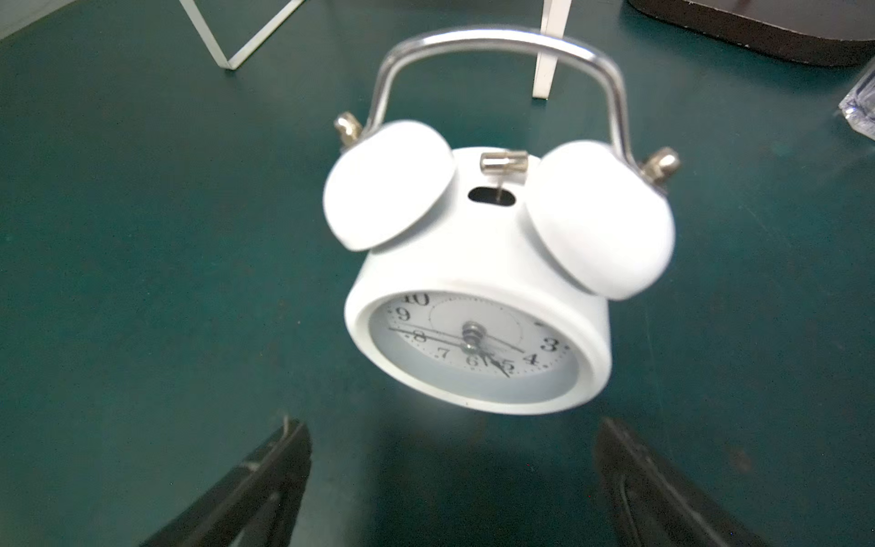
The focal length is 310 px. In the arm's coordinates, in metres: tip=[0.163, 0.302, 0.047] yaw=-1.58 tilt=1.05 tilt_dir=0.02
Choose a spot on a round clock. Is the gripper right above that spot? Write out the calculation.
Round clock: at (506, 240)
Where the gripper would land: (455, 453)
Gap right in the picture ≈ 0.017 m
Gap up in the picture ≈ 0.036 m
Picture right, in the arm's axes = (cos(yaw), sin(yaw)) = (cos(-1.58), sin(-1.58)) = (-0.009, -1.000)
Picture up, in the arm's axes = (-sin(yaw), cos(yaw)) = (1.000, -0.009)
Move = gap right · picture right + gap up · picture up = 0.017 · (-0.009, -1.000) + 0.036 · (1.000, -0.009) = (0.036, -0.017) m
New position = tip + move = (0.163, 0.302) + (0.036, -0.017) = (0.199, 0.285) m
Length of the move = √(0.036² + (-0.017)²) = 0.040 m
Lined up (within 0.02 m)? 0.040 ≥ 0.02, so no
